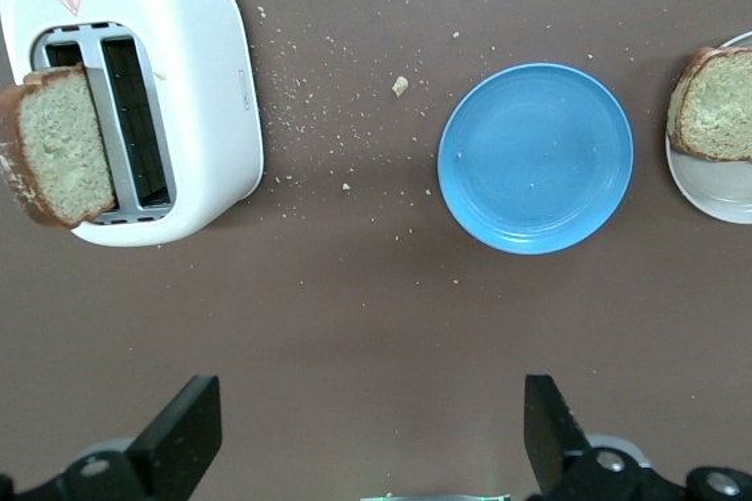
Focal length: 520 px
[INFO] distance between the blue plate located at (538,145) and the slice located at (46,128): 0.423m
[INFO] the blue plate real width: 0.197m
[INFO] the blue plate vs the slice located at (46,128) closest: the slice
